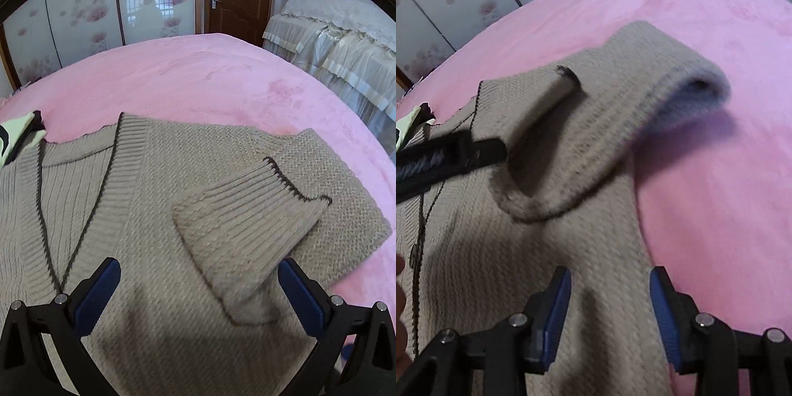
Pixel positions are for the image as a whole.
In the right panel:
The depth at the sweater at (536, 237) is 16 cm.
Checking the spot at pixel (680, 379) against the spot at pixel (623, 281), the one with less depth is the spot at pixel (680, 379).
Measured in 3D, the distance from the sweater at (536, 237) to the folded sleeve at (585, 124) is 8 cm.
Straight-line distance, the spot at pixel (623, 281) to the spot at pixel (433, 276): 18 cm.
Measured from the camera, the spot at pixel (635, 274) is 13 cm away.
Measured in 3D, the distance from the spot at pixel (435, 374) to the spot at pixel (635, 274) is 11 cm.
